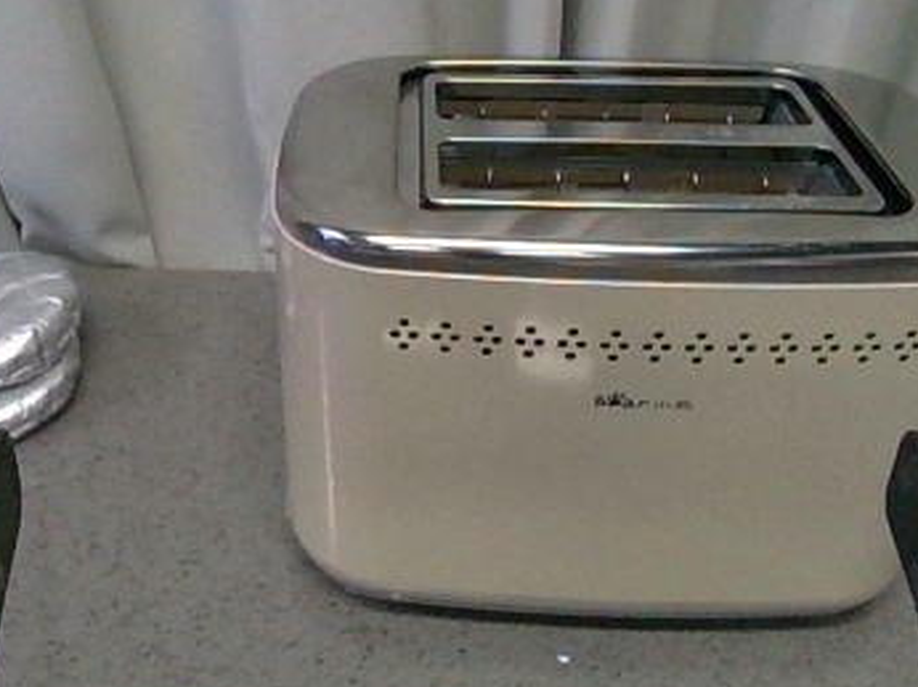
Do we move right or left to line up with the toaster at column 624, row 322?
right
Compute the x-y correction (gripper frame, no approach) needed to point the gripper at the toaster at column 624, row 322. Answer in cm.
right: 7.7; down: 12.0
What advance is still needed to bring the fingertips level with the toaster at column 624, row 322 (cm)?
19.2
